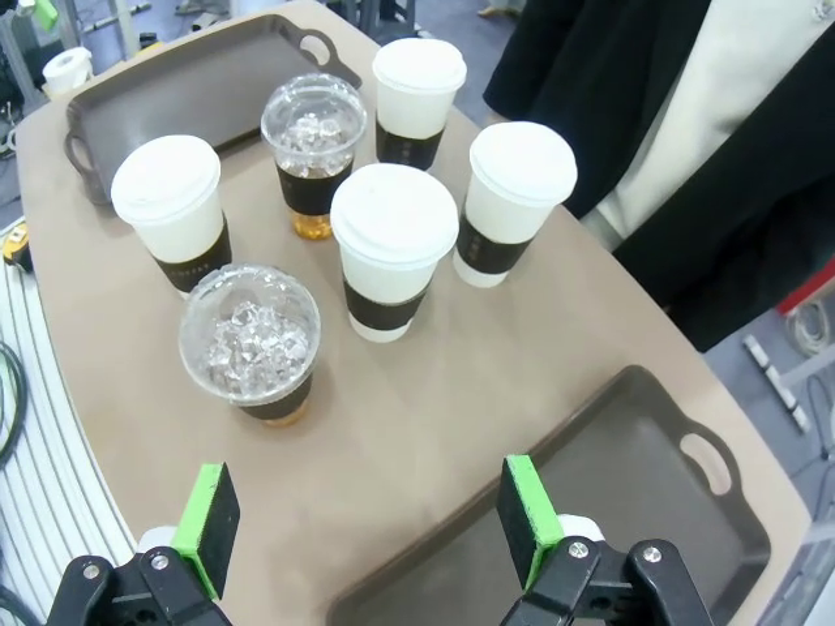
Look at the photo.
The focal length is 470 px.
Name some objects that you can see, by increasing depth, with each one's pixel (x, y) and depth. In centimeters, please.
1. clear plastic iced cup: [249, 335], 27.5 cm
2. white paper coffee cup: [166, 189], 30.0 cm
3. white paper coffee cup: [393, 226], 30.7 cm
4. white paper coffee cup: [521, 171], 35.0 cm
5. clear plastic iced cup: [312, 125], 35.1 cm
6. white paper coffee cup: [419, 81], 39.1 cm
7. brown serving tray: [619, 463], 42.4 cm
8. yellow tape measure: [16, 252], 54.6 cm
9. brown serving tray: [215, 88], 58.6 cm

